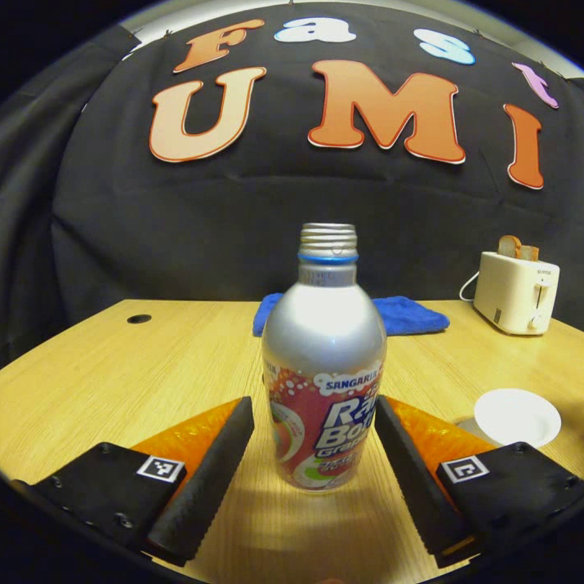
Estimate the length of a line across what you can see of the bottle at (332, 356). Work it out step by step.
Physical span ≈ 5.5 cm
Opposite edges: (263, 356), (384, 356)
Span in the image = 384 − 263 = 121 px
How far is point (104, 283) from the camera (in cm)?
56.3
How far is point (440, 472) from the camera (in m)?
0.064
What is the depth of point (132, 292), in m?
0.585
